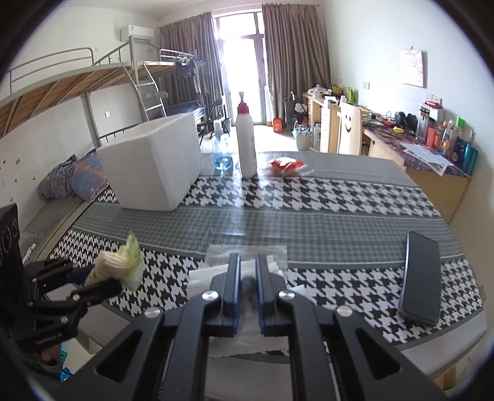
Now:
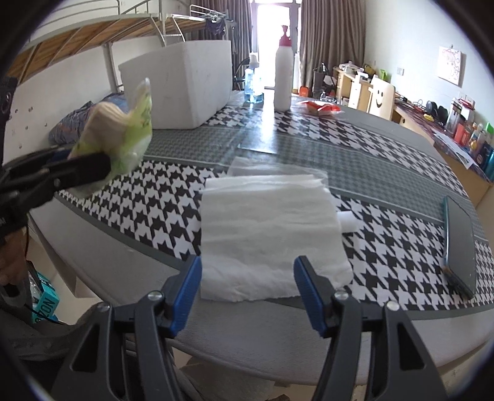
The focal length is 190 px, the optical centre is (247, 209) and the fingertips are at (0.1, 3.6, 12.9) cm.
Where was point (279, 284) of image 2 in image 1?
[245, 346]
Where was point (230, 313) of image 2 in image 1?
[215, 368]
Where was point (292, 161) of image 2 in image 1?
[256, 242]
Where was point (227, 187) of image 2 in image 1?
[205, 279]
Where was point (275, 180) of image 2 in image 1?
[241, 268]
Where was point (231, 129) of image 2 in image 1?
[204, 209]
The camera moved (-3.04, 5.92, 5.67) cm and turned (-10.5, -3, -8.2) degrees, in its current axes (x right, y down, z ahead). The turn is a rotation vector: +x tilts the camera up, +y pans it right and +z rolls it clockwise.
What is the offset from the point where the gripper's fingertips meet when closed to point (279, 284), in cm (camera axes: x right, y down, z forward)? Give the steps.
Same point in image 1: (245, 346)
Lens distortion: too large to triangulate
Depth by eye ≈ 12.5 cm
Right of the camera ≈ 2.3 cm
Down from the camera ≈ 5.2 cm
Offset = (right, down, depth) − fingertips = (2.3, 5.2, 12.5) − (0.1, 3.6, 12.9) = (2.2, 1.6, -0.4) cm
Would closing now pinch that exact spot? maybe
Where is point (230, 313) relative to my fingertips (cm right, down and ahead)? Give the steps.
Same point in image 1: (215, 368)
Lens distortion: too large to triangulate
Depth by eye ≈ 11.4 cm
Right of the camera ≈ -1.2 cm
Down from the camera ≈ 7.0 cm
Offset = (right, down, depth) − fingertips = (-1.2, 7.0, 11.4) − (0.1, 3.6, 12.9) = (-1.3, 3.4, -1.5) cm
Would closing now pinch that exact spot? no
